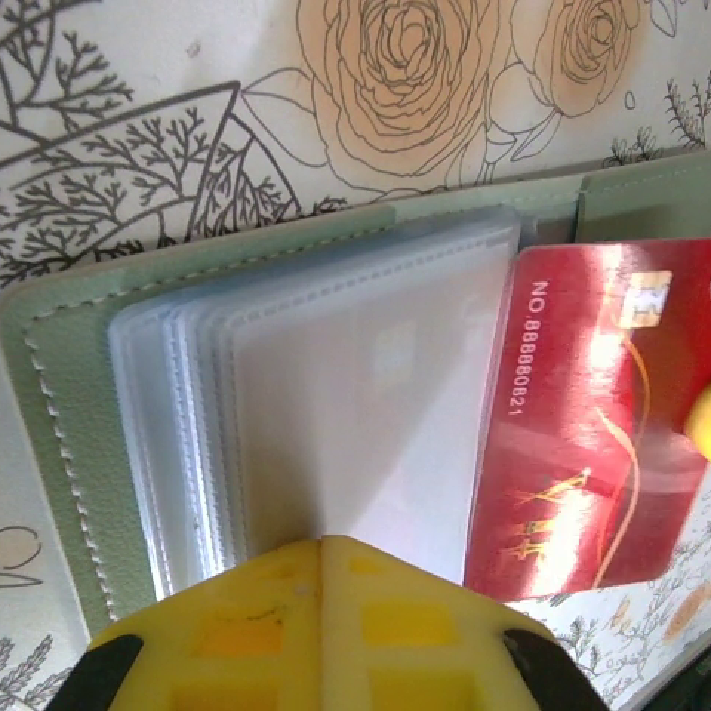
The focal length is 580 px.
As seen by the hand camera, should the hand move up or down to line up on the red credit card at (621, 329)? Tell me briefly.
Up, toward the red credit card.

Relative to where the hand is now, is the red credit card left or right? Tell me briefly.
The answer is right.

The red credit card — depth? No need to be exact. Tell me briefly.
Roughly 11cm.

